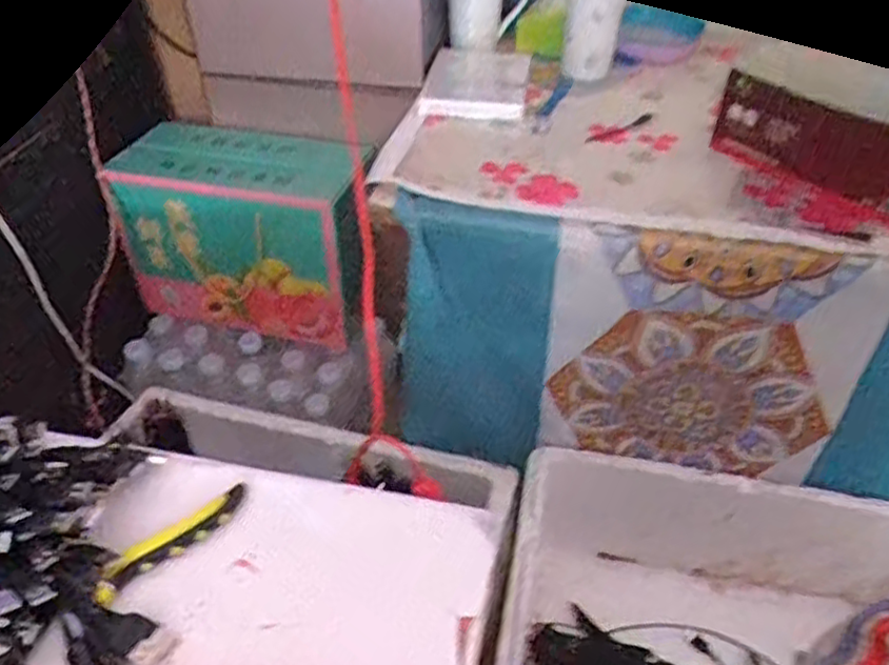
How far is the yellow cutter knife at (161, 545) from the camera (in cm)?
45.4
